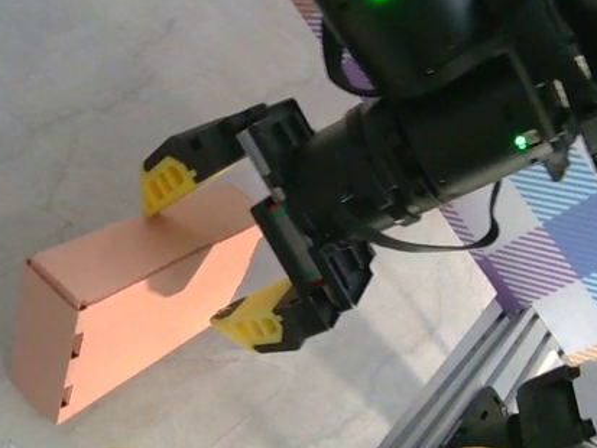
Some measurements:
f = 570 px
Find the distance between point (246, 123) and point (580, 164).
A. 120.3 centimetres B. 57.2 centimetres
B
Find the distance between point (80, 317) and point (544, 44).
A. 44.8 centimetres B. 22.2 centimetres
B
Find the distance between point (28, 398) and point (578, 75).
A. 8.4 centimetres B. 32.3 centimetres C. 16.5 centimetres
B
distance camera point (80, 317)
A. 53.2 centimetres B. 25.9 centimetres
B
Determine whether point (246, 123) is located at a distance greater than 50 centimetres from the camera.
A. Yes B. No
B
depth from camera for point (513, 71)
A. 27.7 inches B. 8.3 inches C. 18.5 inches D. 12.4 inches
B
